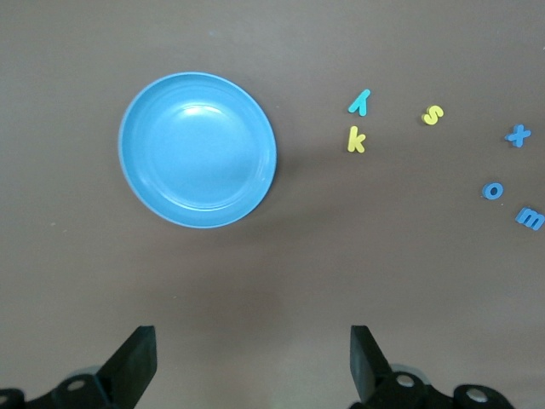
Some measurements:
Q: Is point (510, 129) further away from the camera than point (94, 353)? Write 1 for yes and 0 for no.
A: 0
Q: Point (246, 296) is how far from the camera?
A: ~50.8 centimetres.
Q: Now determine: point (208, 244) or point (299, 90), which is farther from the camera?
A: Point (208, 244).
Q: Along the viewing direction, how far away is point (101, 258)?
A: ~48.4 centimetres.
